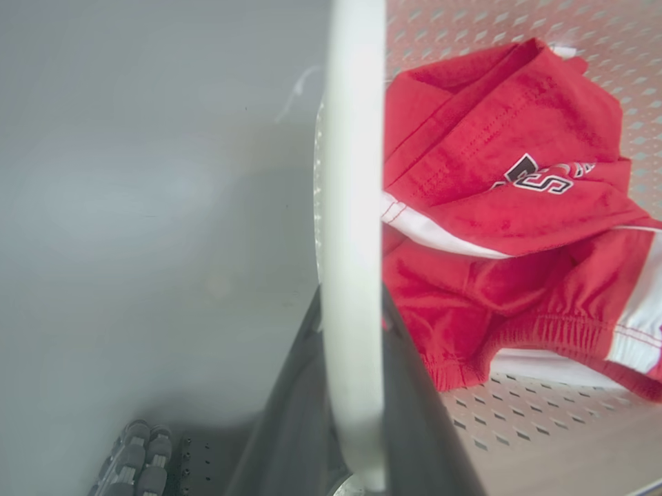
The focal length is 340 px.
(1) Give me the direct distance from pixel column 187, row 153 to the garment at column 503, row 207.
A. 0.33 m
B. 0.19 m
Solution: A.
(2) Give me the direct distance from pixel column 483, row 208 to pixel column 162, row 306.
A. 1.43 m
B. 0.35 m
C. 0.71 m
D. 0.18 m
Solution: B.
(3) Give me the direct distance from pixel column 294, row 111 to pixel column 660, row 143.
A. 0.21 m
B. 0.35 m
Solution: B.
(4) Give me the direct distance from pixel column 160, row 295 to pixel column 237, row 194.
A. 0.07 m
B. 0.14 m
Solution: B.
(5) Guess how far pixel column 187, row 153 is from the lens.
A. 0.38 m
B. 0.23 m
Solution: A.
(6) depth of the garment at column 503, row 207
A. 0.51 m
B. 0.30 m
C. 0.18 m
D. 0.86 m
Solution: C.
(7) What's the z-distance of pixel column 294, row 111 from the camera?
A. 0.21 m
B. 0.41 m
Solution: B.
(8) Estimate how far from the lens pixel column 660, row 143 is.
A. 0.59 m
B. 0.37 m
C. 0.23 m
Solution: C.
